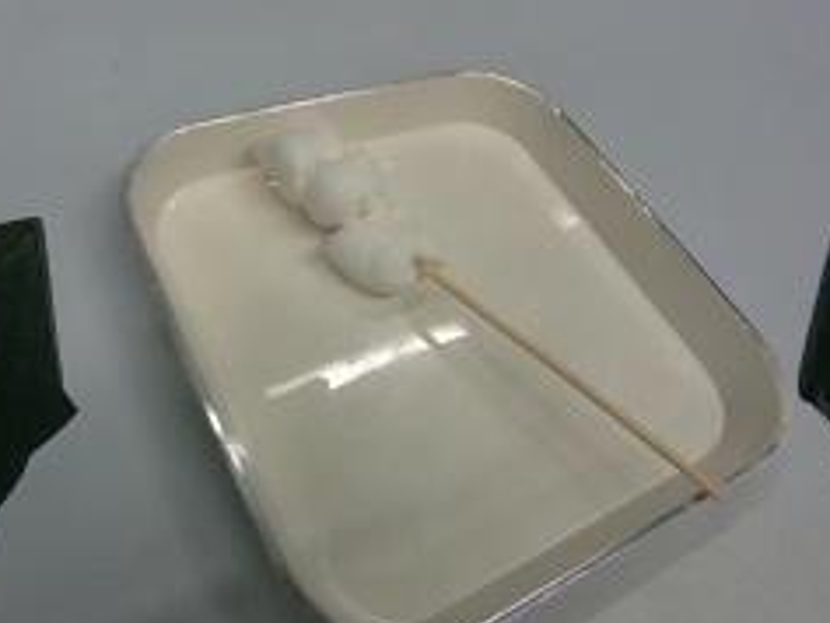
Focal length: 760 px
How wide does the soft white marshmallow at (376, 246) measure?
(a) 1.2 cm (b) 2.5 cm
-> b
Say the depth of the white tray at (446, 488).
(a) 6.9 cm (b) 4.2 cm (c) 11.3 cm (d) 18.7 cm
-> d
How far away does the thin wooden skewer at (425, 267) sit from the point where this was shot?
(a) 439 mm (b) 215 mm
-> b
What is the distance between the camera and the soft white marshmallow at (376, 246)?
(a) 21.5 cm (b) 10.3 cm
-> a
